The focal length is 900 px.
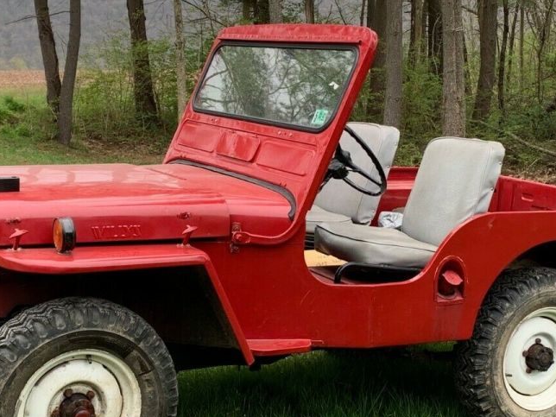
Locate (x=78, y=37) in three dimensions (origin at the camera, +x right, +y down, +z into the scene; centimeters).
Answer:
(-439, -375, 1971)

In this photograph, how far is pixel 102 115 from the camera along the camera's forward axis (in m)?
21.8

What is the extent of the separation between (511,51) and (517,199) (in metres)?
20.2

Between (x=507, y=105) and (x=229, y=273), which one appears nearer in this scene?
(x=229, y=273)

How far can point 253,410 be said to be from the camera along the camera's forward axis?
428 cm

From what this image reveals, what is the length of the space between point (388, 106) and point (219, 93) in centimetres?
1113

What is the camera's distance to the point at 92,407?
3.24 m

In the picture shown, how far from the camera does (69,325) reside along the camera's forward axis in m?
3.11

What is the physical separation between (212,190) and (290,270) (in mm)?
464

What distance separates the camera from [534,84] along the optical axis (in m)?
22.8

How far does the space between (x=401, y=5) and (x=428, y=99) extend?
415 cm

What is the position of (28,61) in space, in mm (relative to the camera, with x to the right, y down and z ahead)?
(-21527, -12630, 77078)

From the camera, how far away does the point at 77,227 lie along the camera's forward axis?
313cm

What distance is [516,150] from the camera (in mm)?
18964

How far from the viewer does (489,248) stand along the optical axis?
3.98 m

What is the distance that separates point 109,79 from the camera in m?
21.8

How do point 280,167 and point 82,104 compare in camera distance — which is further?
point 82,104

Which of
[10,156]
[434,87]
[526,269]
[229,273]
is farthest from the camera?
[434,87]

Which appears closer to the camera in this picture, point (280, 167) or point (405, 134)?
point (280, 167)

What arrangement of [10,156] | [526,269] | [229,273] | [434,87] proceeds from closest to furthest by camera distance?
[229,273]
[526,269]
[10,156]
[434,87]

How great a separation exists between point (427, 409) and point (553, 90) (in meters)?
19.6

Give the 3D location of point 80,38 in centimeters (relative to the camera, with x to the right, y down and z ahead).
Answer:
(-441, -380, 2007)

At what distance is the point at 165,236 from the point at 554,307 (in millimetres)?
1981
